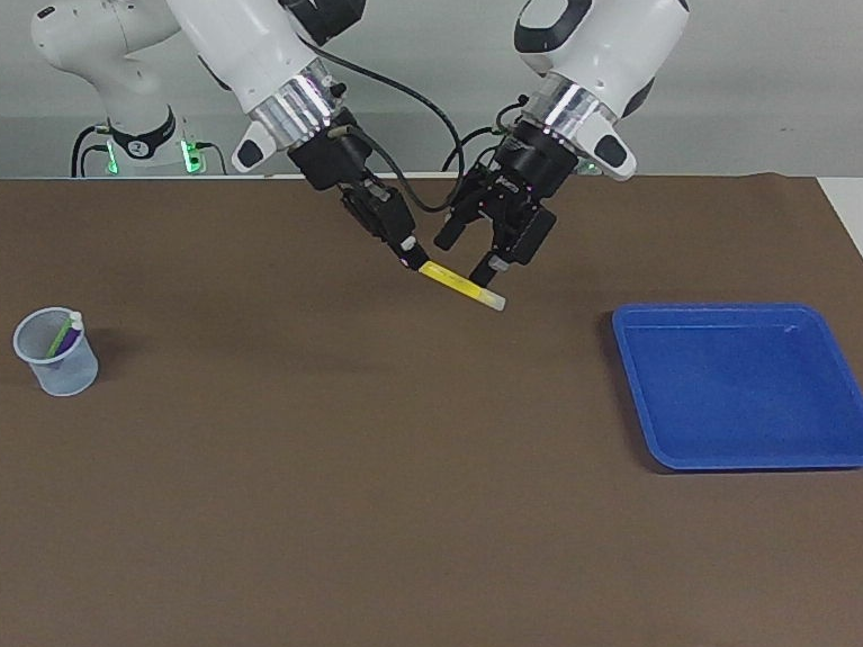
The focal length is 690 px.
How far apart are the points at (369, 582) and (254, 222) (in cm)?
61.7
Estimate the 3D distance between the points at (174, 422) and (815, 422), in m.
0.899
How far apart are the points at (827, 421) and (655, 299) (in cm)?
28.3
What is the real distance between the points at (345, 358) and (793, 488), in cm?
62.8
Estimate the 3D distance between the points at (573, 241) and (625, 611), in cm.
58.3
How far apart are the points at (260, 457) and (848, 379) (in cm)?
84.5
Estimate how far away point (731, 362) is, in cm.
102.0
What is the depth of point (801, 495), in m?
0.910
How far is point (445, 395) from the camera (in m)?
0.992
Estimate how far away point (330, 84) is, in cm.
64.7
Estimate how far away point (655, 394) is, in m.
0.984
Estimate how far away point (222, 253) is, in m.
1.136
